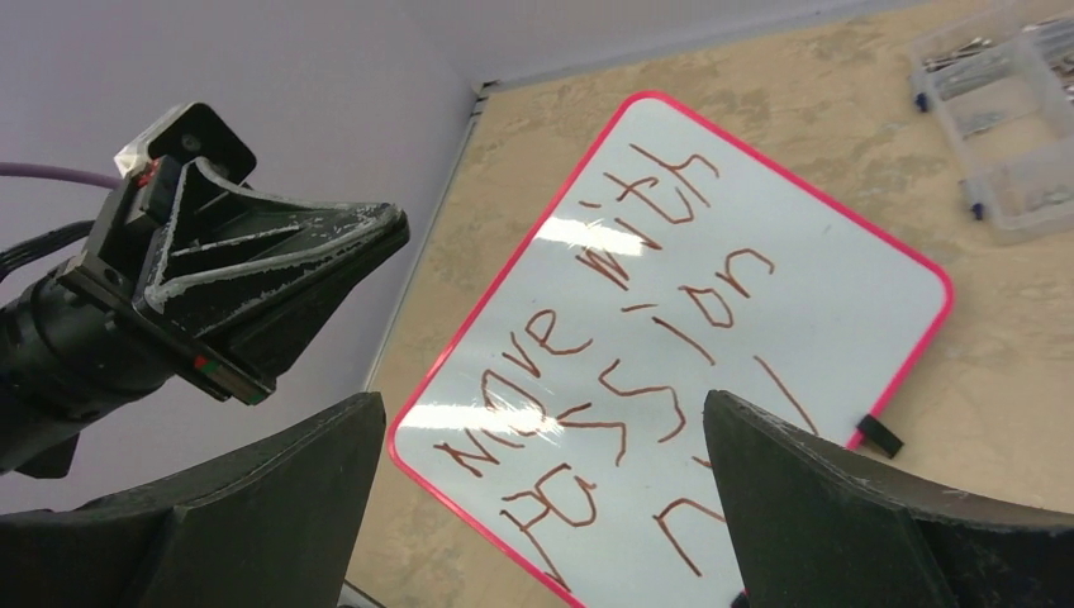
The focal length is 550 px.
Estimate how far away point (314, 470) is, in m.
0.101
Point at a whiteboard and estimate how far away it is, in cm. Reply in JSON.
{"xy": [695, 279], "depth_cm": 40.3}
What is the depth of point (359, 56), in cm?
75.0
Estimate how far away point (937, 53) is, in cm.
47.5
